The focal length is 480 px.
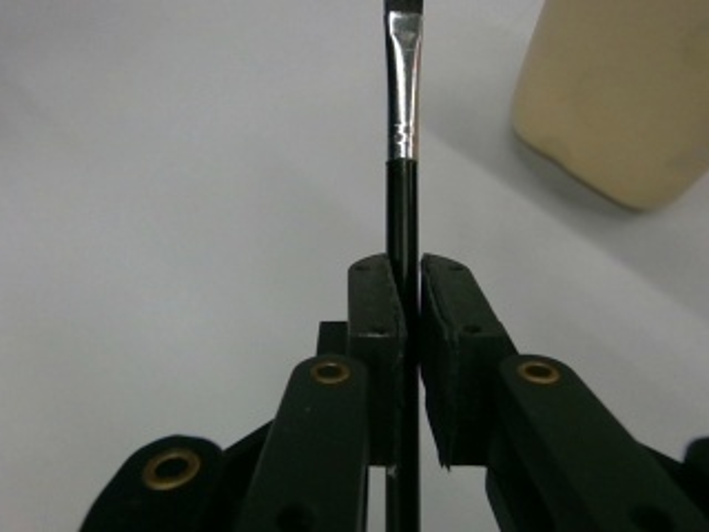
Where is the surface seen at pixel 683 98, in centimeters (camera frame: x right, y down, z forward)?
(10.4, -5.3, 15.0)

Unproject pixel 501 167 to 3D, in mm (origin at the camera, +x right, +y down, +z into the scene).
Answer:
(66, -44, 216)

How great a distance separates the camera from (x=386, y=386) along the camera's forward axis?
2.89 inches

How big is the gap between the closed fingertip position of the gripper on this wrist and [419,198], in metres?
0.103

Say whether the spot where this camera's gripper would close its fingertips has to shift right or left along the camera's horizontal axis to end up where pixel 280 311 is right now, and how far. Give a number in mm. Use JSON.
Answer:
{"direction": "left", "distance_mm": 39}

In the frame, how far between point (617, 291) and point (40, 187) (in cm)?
24.6

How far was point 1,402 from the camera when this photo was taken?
167mm

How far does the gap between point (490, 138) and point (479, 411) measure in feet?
0.579

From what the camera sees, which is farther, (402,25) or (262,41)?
(262,41)

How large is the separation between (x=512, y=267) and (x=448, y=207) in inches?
1.47

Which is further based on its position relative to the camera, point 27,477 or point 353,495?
point 27,477

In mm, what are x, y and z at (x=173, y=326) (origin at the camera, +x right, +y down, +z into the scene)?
(-67, 23, 180)

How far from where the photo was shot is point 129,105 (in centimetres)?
23.8

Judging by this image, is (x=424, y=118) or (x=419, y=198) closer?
(x=419, y=198)

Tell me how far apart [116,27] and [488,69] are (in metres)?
0.206

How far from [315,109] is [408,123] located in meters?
0.151

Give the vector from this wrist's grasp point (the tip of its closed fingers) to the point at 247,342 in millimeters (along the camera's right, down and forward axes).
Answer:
(-50, 22, 65)

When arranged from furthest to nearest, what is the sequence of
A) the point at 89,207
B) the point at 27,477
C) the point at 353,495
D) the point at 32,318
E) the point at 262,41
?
the point at 262,41 > the point at 89,207 > the point at 32,318 > the point at 27,477 > the point at 353,495

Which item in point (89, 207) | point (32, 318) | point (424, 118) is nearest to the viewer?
point (32, 318)

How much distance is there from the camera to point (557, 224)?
20.0 cm

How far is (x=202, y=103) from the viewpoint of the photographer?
9.38 inches

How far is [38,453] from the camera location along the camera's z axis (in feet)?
0.520

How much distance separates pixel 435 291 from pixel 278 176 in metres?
0.145

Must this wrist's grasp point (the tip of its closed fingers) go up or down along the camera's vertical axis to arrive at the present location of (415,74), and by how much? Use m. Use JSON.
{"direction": "up", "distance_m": 0.046}

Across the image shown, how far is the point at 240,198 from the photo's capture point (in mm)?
209

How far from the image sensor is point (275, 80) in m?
0.245

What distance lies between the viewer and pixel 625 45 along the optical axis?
15.2 cm
